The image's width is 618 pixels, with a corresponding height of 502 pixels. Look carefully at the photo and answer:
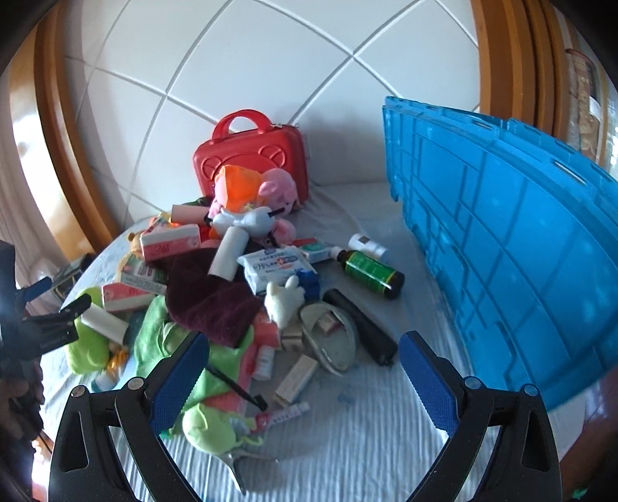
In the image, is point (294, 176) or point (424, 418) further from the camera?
point (294, 176)

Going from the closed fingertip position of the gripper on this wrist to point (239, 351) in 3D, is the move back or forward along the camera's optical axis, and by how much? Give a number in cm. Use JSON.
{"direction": "forward", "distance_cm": 16.2}

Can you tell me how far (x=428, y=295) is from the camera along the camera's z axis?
0.384 metres

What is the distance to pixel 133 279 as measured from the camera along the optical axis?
0.310 metres

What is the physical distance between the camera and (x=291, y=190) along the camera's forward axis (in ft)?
1.682

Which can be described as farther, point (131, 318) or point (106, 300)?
point (131, 318)

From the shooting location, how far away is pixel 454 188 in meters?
0.227

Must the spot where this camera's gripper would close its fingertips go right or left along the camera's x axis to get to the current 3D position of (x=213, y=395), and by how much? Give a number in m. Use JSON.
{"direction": "left", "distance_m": 0.113}

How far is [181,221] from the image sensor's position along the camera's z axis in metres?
0.501

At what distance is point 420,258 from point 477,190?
29.2 cm

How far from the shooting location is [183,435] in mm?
248

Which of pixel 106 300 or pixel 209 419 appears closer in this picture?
pixel 209 419

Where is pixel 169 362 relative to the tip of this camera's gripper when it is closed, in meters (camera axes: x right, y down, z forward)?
(-0.055, 0.003, -0.051)

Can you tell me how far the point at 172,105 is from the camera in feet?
1.848

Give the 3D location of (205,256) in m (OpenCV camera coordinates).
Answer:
(-0.180, -0.012, 0.409)

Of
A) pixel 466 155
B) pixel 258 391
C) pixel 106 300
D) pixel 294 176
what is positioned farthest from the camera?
pixel 294 176

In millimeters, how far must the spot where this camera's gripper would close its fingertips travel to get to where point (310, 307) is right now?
210

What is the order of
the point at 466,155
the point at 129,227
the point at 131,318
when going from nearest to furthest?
1. the point at 466,155
2. the point at 131,318
3. the point at 129,227

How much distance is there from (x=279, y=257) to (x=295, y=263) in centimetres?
2.9

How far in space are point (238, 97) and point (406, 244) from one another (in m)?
0.638

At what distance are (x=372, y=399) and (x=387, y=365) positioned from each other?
0.177ft

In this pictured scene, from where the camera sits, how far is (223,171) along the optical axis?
0.438 meters

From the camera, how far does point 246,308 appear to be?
1.102ft

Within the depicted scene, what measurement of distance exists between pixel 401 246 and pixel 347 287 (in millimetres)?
171

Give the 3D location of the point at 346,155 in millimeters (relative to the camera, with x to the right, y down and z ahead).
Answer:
(137, -355, 714)

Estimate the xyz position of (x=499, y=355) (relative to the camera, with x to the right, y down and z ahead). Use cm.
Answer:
(18.9, 8.9, 16.0)

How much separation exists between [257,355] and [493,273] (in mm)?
315
